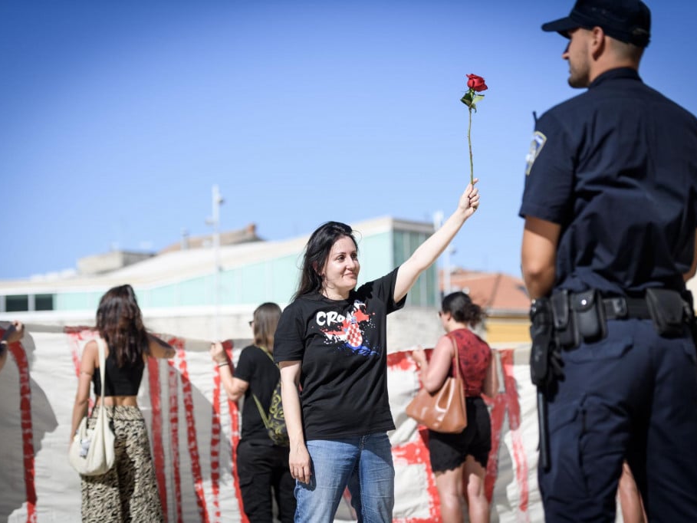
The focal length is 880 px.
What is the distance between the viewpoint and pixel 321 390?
444cm

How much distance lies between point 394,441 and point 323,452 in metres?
3.47

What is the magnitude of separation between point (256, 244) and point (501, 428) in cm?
7173

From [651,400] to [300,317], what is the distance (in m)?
2.08

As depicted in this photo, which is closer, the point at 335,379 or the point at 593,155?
the point at 593,155

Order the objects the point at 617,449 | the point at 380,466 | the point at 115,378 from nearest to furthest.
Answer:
the point at 617,449, the point at 380,466, the point at 115,378

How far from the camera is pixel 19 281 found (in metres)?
65.3

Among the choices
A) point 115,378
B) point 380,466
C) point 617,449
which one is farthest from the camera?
point 115,378

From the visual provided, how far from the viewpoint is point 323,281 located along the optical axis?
185 inches

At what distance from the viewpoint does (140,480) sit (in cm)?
604

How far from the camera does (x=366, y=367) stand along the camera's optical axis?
4.50 m

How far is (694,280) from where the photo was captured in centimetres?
2779

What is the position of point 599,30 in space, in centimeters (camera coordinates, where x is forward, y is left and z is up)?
(311, -89, 82)

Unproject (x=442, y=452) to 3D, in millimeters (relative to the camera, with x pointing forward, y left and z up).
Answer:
(6595, -708, -1435)

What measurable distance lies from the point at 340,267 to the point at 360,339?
39 cm

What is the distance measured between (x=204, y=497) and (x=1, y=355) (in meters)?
2.27

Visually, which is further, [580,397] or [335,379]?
[335,379]

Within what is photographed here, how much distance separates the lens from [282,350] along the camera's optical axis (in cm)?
449

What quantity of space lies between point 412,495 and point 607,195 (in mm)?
5190

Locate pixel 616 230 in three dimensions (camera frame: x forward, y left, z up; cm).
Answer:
(292, -89, 10)

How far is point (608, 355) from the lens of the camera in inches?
112

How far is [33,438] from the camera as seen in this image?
23.6 feet

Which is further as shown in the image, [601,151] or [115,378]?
[115,378]
